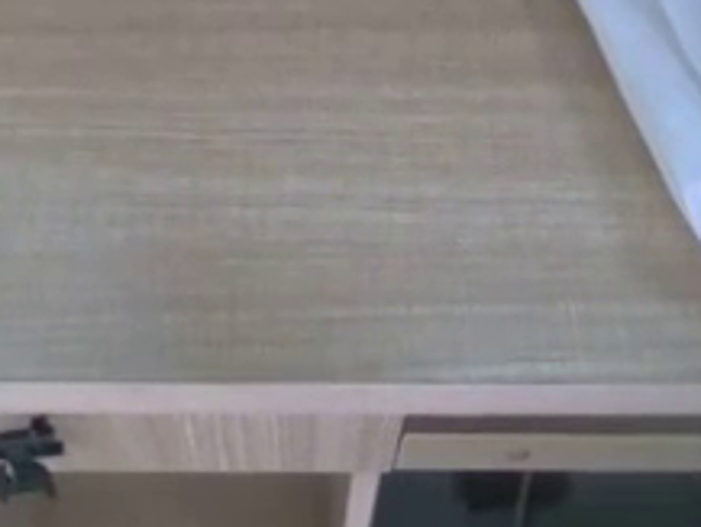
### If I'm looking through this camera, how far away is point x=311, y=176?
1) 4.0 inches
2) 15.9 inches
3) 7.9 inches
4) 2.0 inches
2

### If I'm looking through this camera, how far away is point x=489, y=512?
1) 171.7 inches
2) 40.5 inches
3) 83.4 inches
2

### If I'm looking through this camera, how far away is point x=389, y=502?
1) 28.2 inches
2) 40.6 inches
2

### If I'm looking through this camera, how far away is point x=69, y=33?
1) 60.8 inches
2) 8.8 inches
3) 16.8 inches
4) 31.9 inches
3

